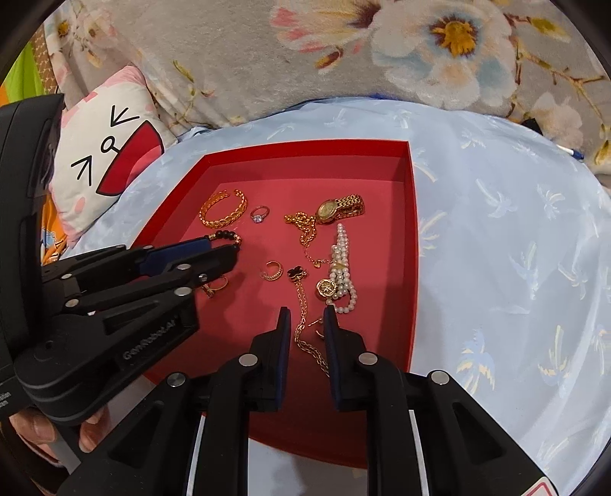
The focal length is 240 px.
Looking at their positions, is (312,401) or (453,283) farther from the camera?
(453,283)

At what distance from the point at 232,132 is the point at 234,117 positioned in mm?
86

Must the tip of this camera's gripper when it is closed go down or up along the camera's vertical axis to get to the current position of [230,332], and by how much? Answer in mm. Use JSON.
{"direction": "down", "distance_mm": 21}

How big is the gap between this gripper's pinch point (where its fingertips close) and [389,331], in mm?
56

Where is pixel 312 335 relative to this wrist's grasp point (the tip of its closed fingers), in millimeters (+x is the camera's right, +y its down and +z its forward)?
(2, 17, 25)

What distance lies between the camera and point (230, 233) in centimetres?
22.2

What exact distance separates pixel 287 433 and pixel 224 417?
0.09 m

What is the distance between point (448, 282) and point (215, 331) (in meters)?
0.18

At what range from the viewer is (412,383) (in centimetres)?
6.9

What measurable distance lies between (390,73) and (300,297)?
0.34 meters

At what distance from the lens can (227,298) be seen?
18.6cm

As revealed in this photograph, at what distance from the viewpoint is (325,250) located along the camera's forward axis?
0.636ft

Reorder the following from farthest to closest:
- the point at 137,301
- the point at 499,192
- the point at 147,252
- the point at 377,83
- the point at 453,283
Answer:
the point at 377,83 > the point at 499,192 > the point at 453,283 > the point at 147,252 > the point at 137,301

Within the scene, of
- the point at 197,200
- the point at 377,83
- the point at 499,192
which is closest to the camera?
the point at 499,192

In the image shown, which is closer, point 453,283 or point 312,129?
point 453,283

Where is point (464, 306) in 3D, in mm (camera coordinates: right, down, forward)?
(111, 35, 138)

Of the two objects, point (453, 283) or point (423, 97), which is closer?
point (453, 283)

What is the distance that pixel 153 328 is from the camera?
0.07 m

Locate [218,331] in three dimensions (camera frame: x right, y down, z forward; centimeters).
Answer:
(-7.0, 5.9, 17.1)

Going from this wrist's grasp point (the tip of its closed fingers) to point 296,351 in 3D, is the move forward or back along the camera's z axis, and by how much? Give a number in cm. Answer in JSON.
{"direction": "forward", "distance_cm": 2.1}

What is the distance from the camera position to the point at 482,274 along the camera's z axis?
14.5 centimetres

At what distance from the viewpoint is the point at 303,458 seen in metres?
0.10

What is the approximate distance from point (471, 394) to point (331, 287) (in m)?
0.12

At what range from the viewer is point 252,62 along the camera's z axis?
0.29m

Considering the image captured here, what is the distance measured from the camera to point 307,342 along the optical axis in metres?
0.15

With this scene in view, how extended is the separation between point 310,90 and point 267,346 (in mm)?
406

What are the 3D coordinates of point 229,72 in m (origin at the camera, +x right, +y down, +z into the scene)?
(-0.141, -0.337, 0.317)
